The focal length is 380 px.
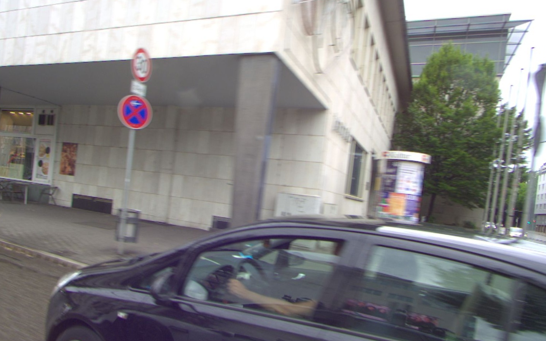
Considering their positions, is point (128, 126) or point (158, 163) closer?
point (128, 126)

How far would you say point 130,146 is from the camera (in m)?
13.1

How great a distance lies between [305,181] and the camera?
10.7 meters

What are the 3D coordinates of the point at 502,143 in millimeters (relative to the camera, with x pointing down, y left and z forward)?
(-1472, -13602, 23982)

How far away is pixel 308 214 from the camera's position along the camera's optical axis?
10.1m

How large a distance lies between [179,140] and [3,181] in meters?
7.24

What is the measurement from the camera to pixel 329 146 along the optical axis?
11.0 meters

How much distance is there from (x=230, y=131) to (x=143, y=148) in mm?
3354

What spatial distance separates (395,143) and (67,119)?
23.3 m

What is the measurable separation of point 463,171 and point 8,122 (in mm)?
26441

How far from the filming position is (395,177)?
36.0 ft

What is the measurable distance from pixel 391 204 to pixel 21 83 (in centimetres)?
1153

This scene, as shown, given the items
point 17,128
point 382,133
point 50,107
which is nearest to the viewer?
point 50,107

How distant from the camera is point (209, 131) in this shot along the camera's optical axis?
39.1 ft

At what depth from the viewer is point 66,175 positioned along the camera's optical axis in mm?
14078

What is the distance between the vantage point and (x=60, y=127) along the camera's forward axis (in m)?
14.4

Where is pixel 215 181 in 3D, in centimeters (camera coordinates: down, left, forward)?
(31, 179, 1171)

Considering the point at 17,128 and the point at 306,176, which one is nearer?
the point at 306,176

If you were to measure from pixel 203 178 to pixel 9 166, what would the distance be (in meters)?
10.8

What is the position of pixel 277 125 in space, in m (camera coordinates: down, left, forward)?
(-1.23, -0.10, 11.10)

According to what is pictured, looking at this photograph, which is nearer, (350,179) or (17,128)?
(350,179)

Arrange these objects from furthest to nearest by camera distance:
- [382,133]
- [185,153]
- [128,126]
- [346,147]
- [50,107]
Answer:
[382,133], [50,107], [346,147], [185,153], [128,126]

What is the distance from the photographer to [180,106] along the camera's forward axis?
484 inches
